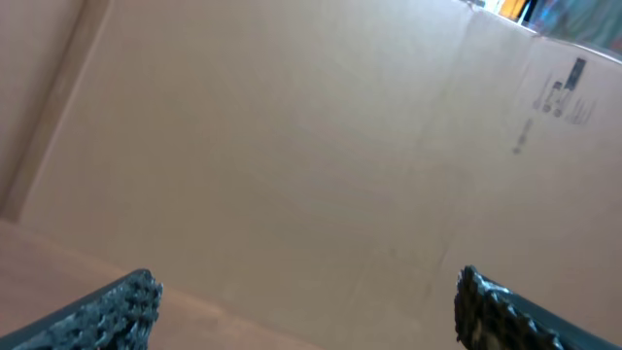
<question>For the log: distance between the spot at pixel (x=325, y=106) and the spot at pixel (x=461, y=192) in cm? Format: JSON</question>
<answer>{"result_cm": 32.3}</answer>
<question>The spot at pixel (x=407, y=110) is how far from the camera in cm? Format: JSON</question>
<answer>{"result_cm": 62.8}</answer>
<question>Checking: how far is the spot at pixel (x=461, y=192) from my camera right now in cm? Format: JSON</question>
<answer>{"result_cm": 63.5}</answer>
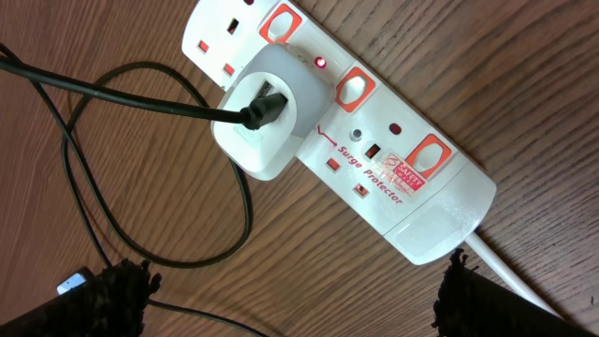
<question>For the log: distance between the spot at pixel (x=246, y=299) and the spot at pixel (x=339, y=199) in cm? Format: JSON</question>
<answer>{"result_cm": 13.9}</answer>
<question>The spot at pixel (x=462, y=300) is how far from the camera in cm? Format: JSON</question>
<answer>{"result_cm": 8.3}</answer>
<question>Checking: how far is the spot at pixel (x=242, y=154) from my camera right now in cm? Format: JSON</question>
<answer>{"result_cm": 16.1}</answer>
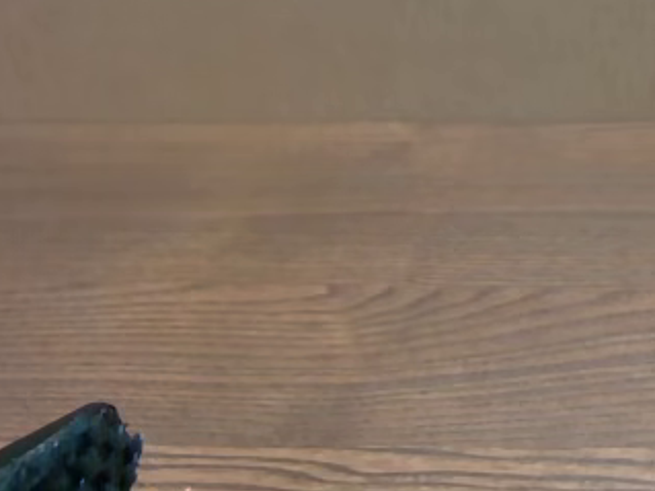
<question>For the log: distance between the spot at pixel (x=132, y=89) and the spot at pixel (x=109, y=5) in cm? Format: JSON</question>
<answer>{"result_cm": 7.8}</answer>
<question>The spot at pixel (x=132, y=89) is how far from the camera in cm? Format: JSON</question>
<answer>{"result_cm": 66.3}</answer>
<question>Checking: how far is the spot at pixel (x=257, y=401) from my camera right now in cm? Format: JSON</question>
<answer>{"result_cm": 34.4}</answer>
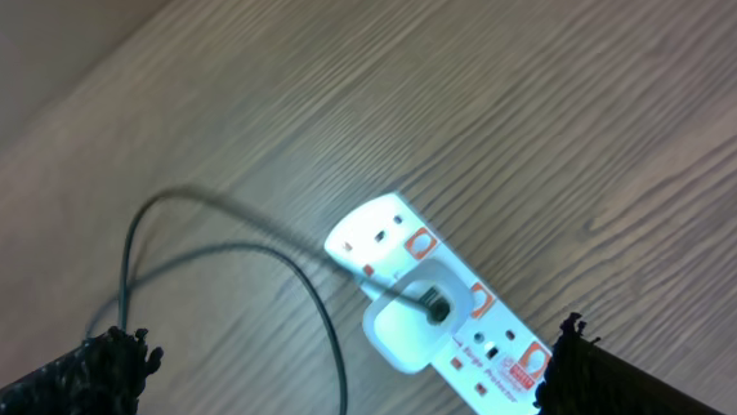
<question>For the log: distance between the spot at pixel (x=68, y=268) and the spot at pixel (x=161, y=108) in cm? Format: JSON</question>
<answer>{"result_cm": 15.4}</answer>
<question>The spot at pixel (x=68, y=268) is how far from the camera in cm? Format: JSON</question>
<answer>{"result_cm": 33.4}</answer>
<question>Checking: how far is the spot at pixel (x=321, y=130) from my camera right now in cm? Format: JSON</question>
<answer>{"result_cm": 33.9}</answer>
